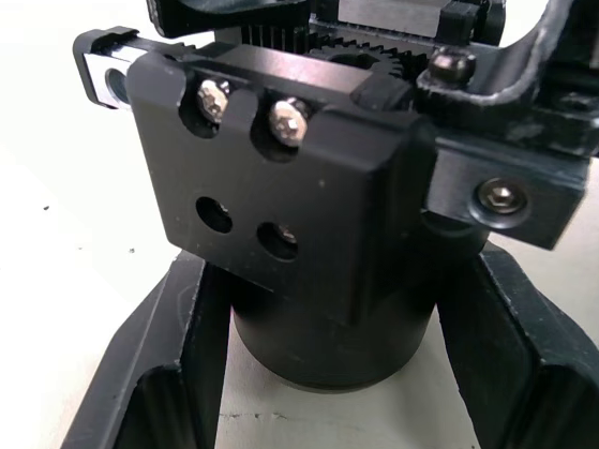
Operator: What's the as-the-crow-flies distance from the surface at (54, 248) to the surface at (167, 308)?
1: 29 cm 2: 7 cm 3: 14 cm
Robot: 2
Operator: Looking at this photo, what's the depth of the surface at (291, 345)?
1: 8 cm 2: 12 cm
Robot: 1
Operator: Camera-to-surface at (101, 272) range?
1: 18 cm 2: 11 cm 3: 6 cm
Robot: 2
Operator: is the surface at (167, 308) nearer to camera compared to the surface at (435, 318)
1: Yes 2: No
Robot: 1
